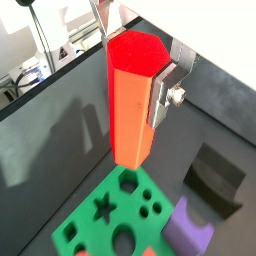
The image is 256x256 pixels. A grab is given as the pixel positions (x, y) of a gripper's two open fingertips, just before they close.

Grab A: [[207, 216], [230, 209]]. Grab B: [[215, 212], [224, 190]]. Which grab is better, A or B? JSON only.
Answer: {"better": "B", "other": "finger_hits_object"}

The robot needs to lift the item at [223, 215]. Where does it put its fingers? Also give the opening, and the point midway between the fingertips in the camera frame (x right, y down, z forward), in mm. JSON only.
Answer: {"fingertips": [[203, 205], [212, 183]], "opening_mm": 54, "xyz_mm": [209, 123, 391]}

